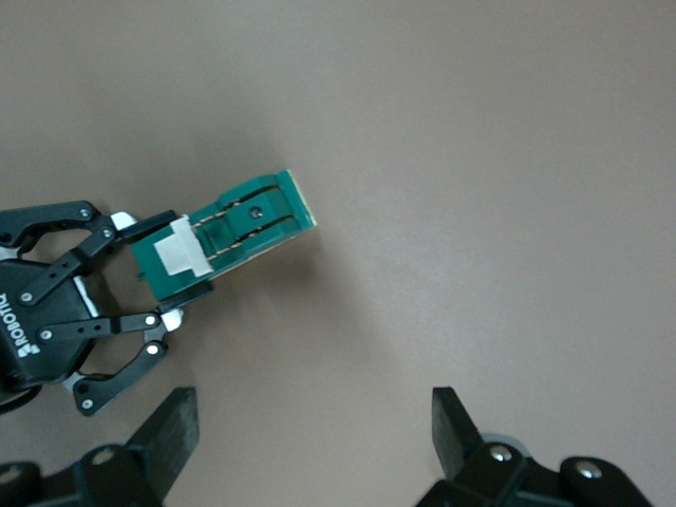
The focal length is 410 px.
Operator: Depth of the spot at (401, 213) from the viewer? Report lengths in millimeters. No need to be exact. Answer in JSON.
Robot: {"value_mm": 305}
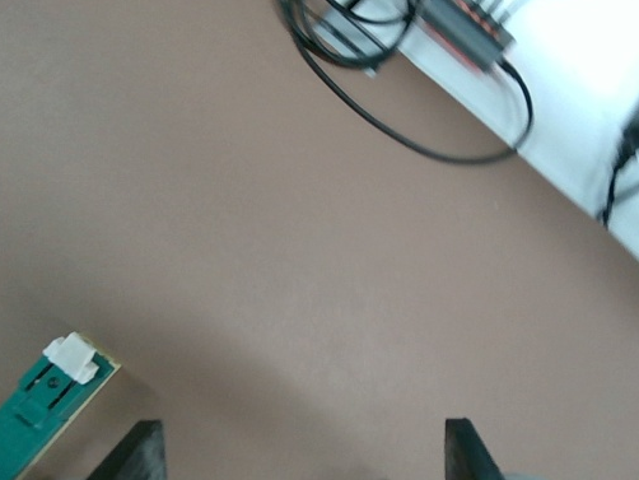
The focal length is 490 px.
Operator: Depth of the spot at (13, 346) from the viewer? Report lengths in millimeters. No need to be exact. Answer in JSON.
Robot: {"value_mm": 414}
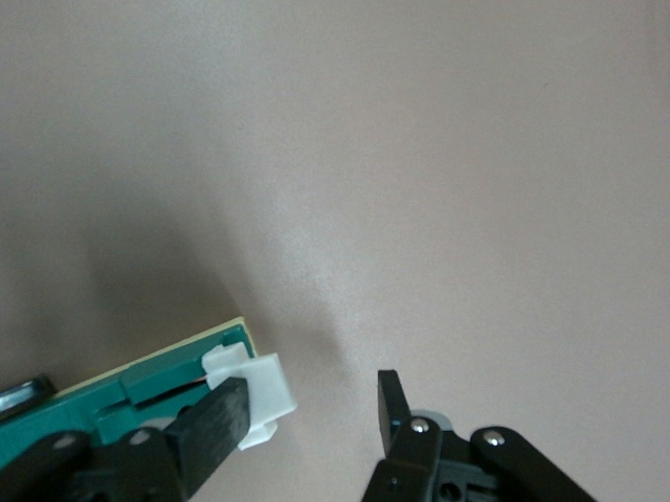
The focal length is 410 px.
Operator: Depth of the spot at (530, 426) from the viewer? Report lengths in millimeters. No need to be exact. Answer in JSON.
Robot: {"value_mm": 242}
